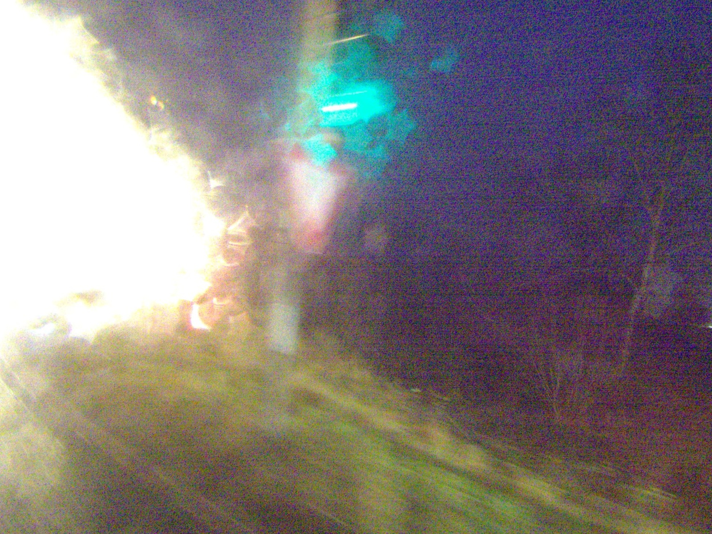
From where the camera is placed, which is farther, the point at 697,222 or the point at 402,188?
the point at 697,222

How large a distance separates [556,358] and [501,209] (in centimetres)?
1627

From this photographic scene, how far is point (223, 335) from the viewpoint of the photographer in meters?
7.53

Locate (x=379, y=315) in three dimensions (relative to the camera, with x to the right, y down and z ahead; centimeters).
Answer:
(119, 234, 2211)

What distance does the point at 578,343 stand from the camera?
20.2m

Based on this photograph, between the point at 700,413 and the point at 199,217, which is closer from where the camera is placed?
the point at 700,413

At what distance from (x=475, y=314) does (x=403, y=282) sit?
8274 millimetres

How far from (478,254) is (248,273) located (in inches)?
831

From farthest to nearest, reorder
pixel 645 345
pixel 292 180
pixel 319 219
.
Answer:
pixel 645 345 > pixel 319 219 > pixel 292 180

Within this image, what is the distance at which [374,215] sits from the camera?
341 centimetres

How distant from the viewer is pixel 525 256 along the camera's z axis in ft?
117

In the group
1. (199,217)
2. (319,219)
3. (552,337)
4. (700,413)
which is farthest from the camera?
(199,217)

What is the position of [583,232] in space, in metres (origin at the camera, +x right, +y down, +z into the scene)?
(14.72, -2.14, 28.32)

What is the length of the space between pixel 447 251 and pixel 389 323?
11.6m

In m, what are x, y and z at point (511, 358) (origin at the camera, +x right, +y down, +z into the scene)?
(8.41, 4.76, 23.46)

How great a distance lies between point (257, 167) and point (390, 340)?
22581mm

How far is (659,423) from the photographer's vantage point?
20060 millimetres

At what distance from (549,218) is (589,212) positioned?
3.25 m

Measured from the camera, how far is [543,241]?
3235 centimetres

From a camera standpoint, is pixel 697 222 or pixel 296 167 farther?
pixel 697 222

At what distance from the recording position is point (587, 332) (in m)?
19.9

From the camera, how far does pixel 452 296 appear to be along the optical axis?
33.9 metres

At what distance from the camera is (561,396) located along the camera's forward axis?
2008 cm
